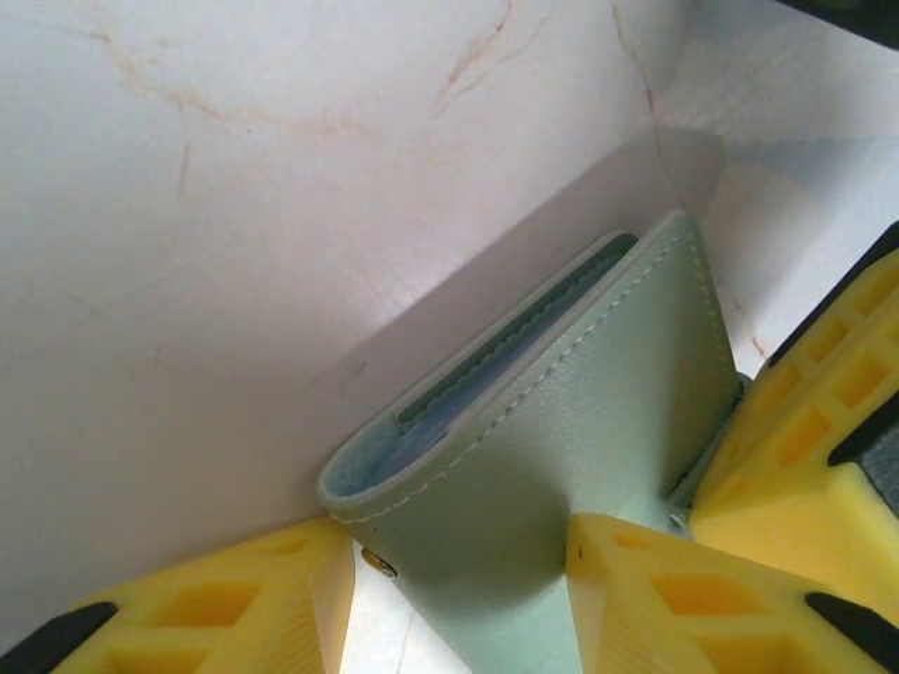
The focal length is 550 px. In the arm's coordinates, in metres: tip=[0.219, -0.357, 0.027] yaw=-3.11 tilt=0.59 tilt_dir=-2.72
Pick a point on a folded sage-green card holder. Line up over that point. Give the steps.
Folded sage-green card holder: at (562, 421)
Where the gripper would land: (459, 541)
Gap right in the picture ~ 0.015 m
Gap up in the picture ~ 0.021 m
Picture right, in the arm's axes = (cos(yaw), sin(yaw)) = (cos(-3.11), sin(-3.11)) = (-1.000, -0.032)
Picture up, in the arm's axes = (-sin(yaw), cos(yaw)) = (0.032, -1.000)
Move = gap right * picture right + gap up * picture up = 0.015 * (-1.000, -0.032) + 0.021 * (0.032, -1.000) = (-0.014, -0.021) m
Goal = tip + move = (0.219, -0.357) + (-0.014, -0.021) = (0.205, -0.378) m
Distance to move = sqrt((-0.014)**2 + (-0.021)**2) = 0.025 m
Already lined up (within 0.02 m)? 0.025 >= 0.02, so no
